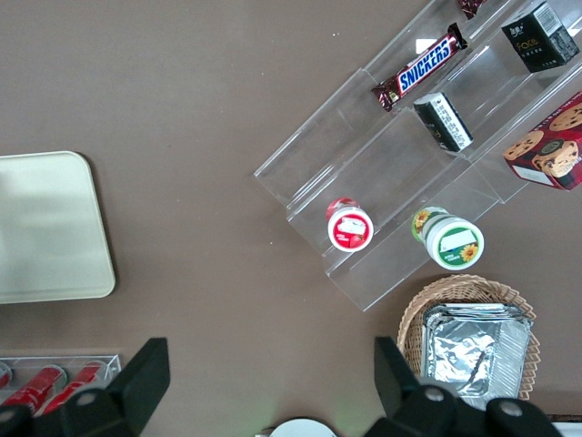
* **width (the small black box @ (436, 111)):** 4.0 centimetres.
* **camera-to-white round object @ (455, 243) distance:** 35.0 centimetres.
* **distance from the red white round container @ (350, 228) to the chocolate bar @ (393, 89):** 21.1 centimetres.
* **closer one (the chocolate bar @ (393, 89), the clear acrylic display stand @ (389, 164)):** The chocolate bar.
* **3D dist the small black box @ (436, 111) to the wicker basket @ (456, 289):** 34.0 centimetres.
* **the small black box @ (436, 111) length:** 7.8 centimetres.
